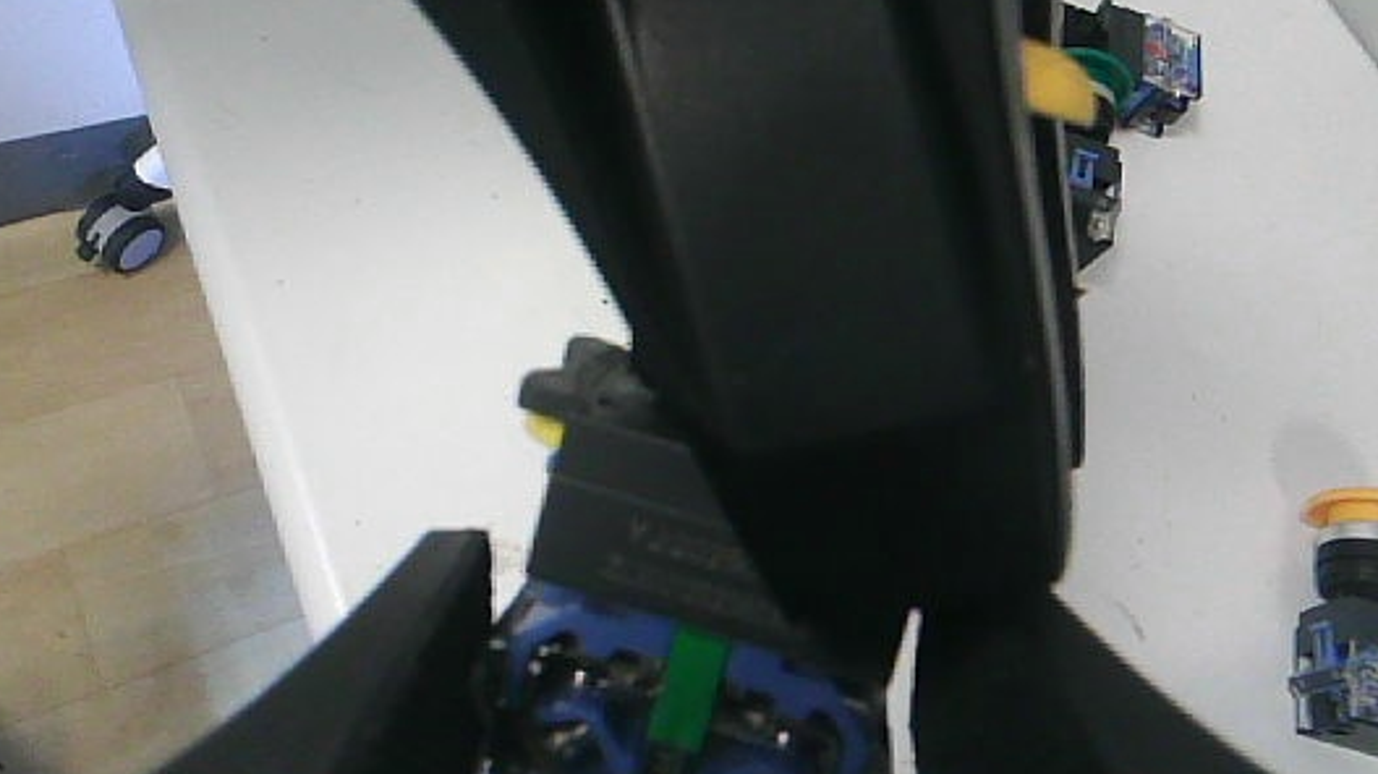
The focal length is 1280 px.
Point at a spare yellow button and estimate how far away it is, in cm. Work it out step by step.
Position in the image: (1366, 605)
Edge pixels: (1372, 490), (1372, 754)
Apparent size = 754 - 490 = 264 px
Actual size ≈ 8.0 cm
Depth = focal length * actual size / apparent size = 1280 * 8.0 / 264 = 38.8 cm
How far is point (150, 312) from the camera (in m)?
1.09
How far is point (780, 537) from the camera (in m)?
0.09
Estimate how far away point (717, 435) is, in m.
0.09
